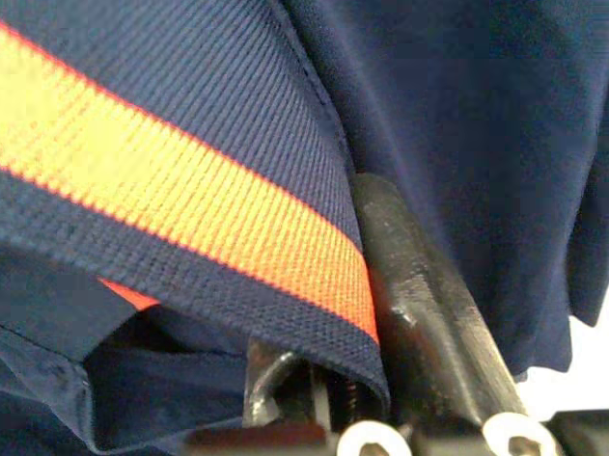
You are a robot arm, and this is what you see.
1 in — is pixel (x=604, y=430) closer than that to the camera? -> no
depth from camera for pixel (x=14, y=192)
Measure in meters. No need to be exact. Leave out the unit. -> 0.07
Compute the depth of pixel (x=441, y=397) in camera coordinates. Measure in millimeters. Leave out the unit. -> 72
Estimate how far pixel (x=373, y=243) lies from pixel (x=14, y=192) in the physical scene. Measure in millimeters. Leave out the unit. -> 62
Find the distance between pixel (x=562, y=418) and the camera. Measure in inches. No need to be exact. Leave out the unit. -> 3
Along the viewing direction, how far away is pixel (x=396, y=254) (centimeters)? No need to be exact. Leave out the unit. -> 6
